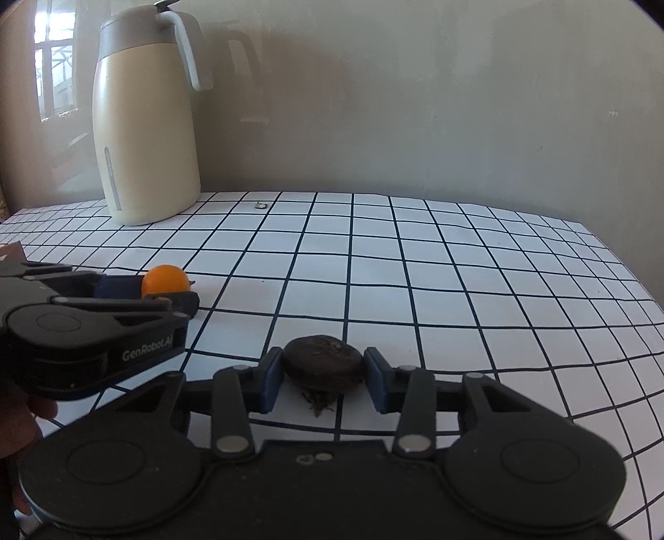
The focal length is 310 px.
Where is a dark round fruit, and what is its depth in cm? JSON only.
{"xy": [319, 362], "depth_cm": 13.1}
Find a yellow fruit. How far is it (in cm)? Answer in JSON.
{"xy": [164, 278], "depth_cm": 19.4}
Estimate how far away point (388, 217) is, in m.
0.341
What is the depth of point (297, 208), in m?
0.356
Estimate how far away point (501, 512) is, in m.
0.034
